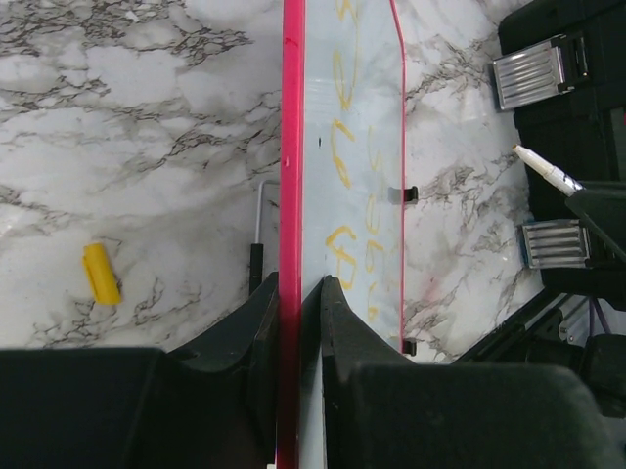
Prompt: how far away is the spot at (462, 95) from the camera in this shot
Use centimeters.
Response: 46.7 centimeters

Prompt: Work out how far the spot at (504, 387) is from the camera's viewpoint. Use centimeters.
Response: 3.3 centimeters

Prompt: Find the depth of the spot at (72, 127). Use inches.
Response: 9.7 inches

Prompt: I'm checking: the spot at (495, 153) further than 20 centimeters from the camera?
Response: Yes

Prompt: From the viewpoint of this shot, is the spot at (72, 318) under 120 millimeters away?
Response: No

